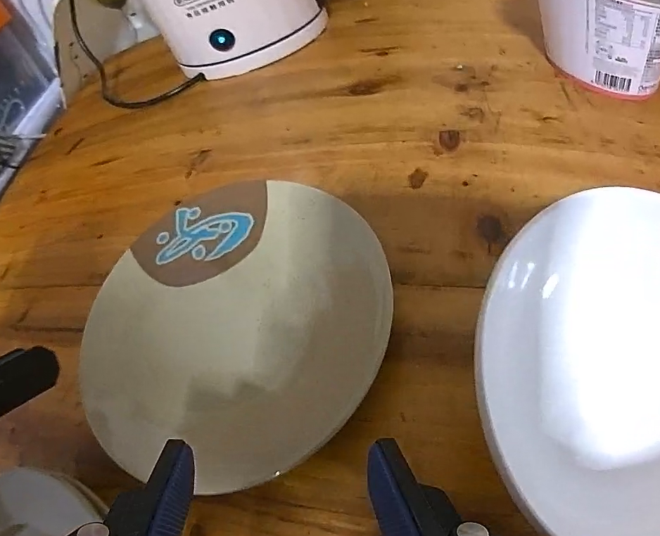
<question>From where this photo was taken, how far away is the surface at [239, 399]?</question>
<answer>6.5 inches</answer>
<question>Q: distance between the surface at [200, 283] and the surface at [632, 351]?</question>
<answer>7.2 inches</answer>
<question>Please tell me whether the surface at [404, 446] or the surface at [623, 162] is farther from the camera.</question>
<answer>the surface at [623, 162]</answer>
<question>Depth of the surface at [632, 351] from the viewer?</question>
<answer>4.3 inches</answer>
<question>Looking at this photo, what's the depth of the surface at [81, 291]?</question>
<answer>9.4 inches</answer>
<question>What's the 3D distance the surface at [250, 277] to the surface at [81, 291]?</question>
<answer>5.0 inches</answer>
